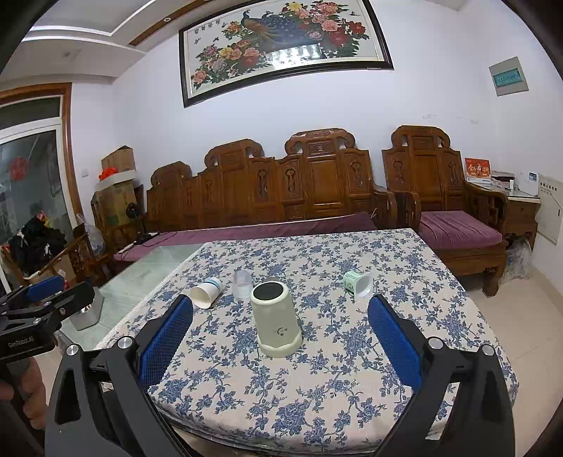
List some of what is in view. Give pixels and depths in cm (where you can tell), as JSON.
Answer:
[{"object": "clear plastic cup", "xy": [242, 283]}, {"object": "white paper cup", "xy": [206, 293], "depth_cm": 54.0}, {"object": "tall cream cup", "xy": [275, 320], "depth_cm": 34.9}, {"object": "green cup", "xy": [357, 282], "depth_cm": 48.8}]

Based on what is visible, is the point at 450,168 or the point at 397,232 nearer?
the point at 397,232

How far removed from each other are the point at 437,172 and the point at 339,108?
886mm

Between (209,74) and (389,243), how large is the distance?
192.0 cm

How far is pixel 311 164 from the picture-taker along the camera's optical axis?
152.2 cm

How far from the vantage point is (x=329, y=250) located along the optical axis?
78.5 centimetres

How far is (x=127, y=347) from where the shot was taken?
0.203ft

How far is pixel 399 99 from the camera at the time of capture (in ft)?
4.001

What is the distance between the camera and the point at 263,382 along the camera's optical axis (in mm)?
322

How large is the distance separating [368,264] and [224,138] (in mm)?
1552

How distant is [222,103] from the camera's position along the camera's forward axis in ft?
5.053

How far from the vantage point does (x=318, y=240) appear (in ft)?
2.881

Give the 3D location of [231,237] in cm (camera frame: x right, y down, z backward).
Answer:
(-33.5, 0.0, -146.4)

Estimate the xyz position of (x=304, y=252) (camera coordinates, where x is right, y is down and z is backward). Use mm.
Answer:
(91, 56, -803)

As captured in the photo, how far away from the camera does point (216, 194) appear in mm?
1752

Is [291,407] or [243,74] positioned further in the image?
[243,74]

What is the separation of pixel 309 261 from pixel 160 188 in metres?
1.831
